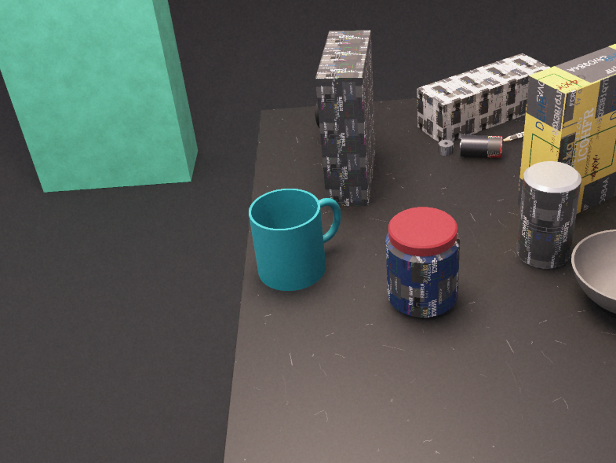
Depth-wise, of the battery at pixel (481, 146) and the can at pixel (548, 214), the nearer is the can.
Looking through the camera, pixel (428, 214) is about 88.9 centimetres away.
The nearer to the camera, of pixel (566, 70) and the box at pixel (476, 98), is pixel (566, 70).
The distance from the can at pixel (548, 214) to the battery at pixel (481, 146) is 27.4 centimetres.
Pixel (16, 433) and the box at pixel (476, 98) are 135.4 centimetres apart.
